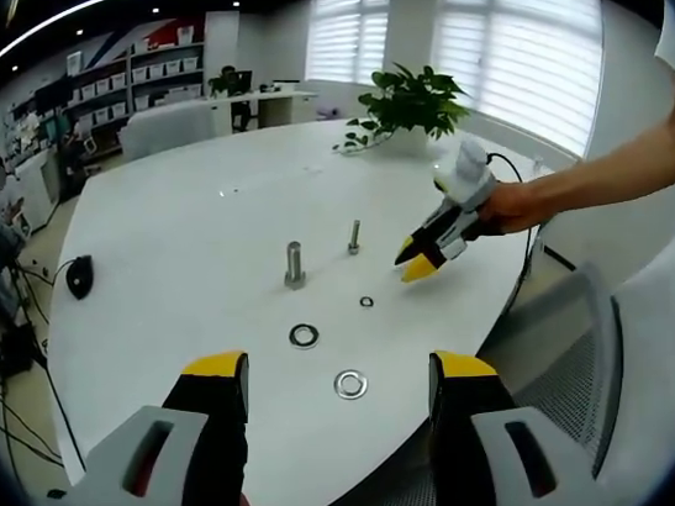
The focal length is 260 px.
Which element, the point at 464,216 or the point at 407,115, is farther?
the point at 407,115

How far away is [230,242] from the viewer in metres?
0.429

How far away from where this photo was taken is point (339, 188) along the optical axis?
62.9 cm

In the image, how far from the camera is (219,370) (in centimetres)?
8.7

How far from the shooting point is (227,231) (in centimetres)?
45.3

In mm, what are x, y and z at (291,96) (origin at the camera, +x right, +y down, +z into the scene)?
(-585, -2016, 2910)

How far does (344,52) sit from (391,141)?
3374 millimetres

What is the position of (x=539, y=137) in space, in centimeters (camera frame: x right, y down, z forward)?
(185.8, -102.1, 167.3)

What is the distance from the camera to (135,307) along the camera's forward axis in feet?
0.951

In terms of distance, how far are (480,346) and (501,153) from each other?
4.976 ft

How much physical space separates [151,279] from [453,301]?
0.471 m

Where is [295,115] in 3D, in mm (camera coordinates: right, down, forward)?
(-544, -1796, 3046)

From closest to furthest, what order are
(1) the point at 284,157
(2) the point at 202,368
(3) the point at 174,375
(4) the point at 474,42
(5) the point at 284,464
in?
(2) the point at 202,368 < (5) the point at 284,464 < (3) the point at 174,375 < (1) the point at 284,157 < (4) the point at 474,42

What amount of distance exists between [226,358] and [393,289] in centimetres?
30.6

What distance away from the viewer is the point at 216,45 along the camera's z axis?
357.0 centimetres

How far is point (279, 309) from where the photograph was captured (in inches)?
13.00

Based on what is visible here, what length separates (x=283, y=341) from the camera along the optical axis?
292mm

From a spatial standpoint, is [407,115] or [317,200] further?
[407,115]

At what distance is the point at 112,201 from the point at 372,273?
0.716 m

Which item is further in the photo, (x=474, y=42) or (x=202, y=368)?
(x=474, y=42)

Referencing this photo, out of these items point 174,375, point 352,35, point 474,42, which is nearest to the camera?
point 174,375

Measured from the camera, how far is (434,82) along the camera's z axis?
0.772 meters

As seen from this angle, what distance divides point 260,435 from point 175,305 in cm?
21.2
